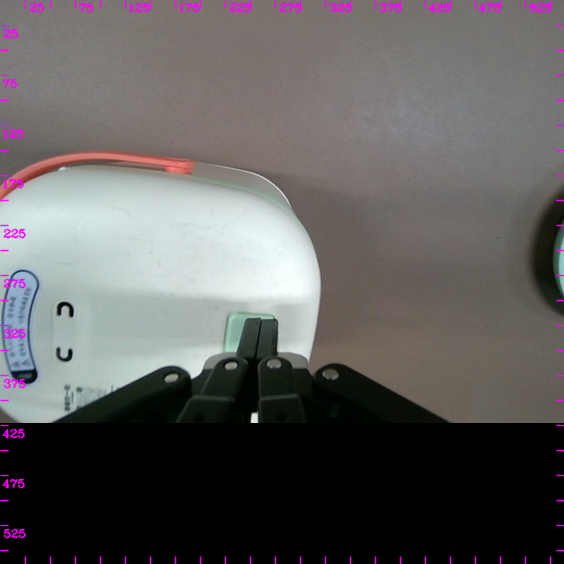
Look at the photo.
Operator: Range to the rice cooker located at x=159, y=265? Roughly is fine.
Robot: ~160 mm
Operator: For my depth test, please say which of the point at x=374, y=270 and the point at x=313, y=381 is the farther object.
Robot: The point at x=374, y=270
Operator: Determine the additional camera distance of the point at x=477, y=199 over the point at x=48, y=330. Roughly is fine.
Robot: ~198 mm
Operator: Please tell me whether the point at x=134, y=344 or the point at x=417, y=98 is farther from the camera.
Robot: The point at x=417, y=98
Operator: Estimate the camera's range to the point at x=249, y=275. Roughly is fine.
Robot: ~166 mm
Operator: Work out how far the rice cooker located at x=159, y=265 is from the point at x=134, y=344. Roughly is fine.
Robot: ~43 mm
